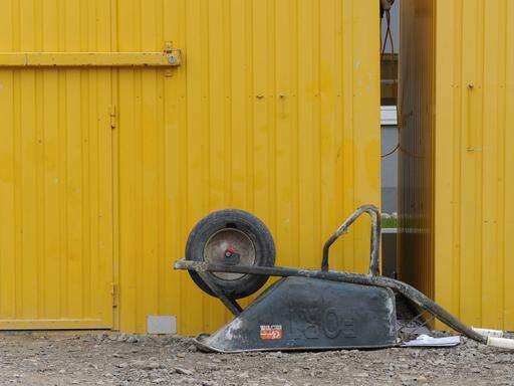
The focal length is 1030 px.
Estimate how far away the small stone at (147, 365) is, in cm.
619.1
